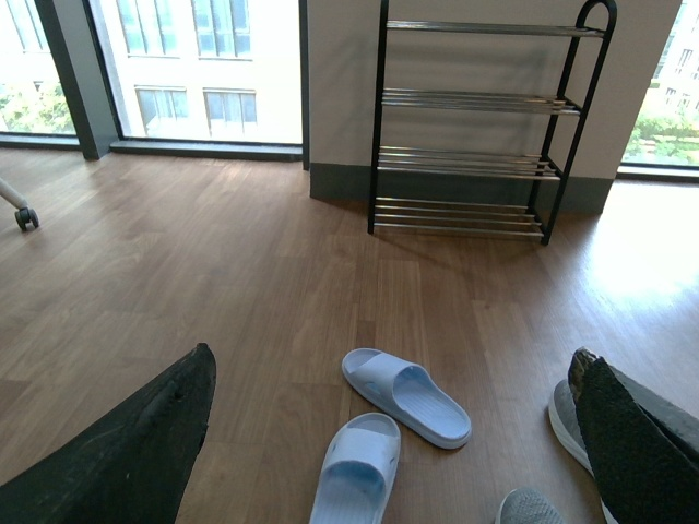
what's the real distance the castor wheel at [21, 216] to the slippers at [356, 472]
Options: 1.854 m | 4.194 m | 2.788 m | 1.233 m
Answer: 1.233 m
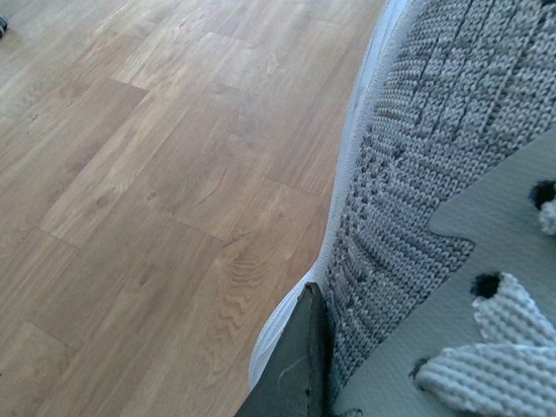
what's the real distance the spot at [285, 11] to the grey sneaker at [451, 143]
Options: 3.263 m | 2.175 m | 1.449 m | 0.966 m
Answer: 0.966 m
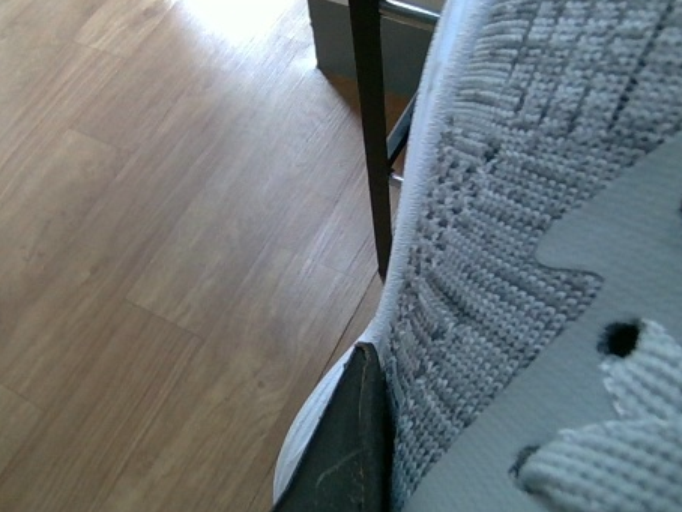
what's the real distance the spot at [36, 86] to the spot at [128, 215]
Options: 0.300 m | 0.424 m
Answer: 0.300 m
